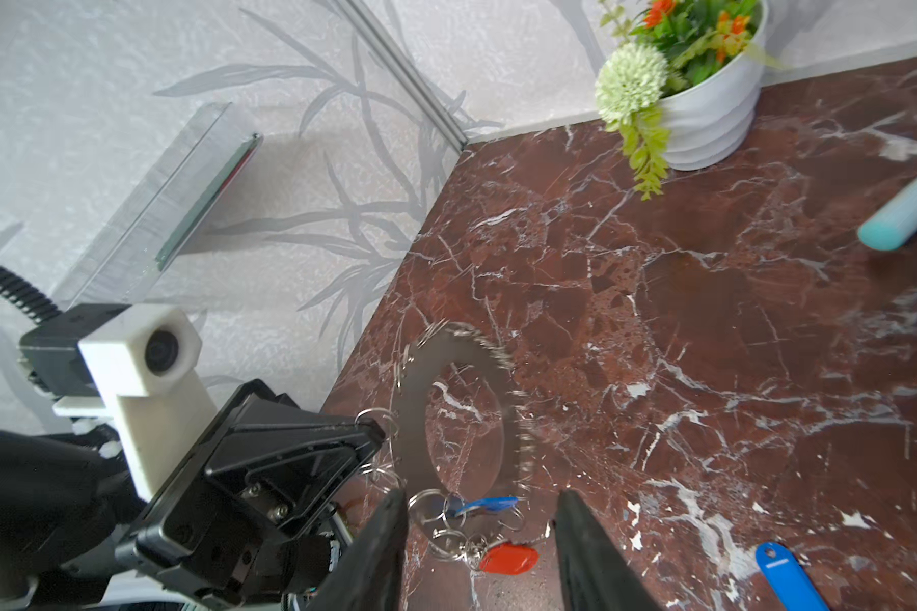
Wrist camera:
how much left or right till im lined up with the white pot @ (708, 115)
I need it in inches. right by 9.1 in
Teleop question: on the wrist feed, do I drive up or down to aim at the white pot @ (708, 115)? up
In the direction the fingers point, how far is the white pot @ (708, 115) ahead of the jaws (inches)? 12.4 in
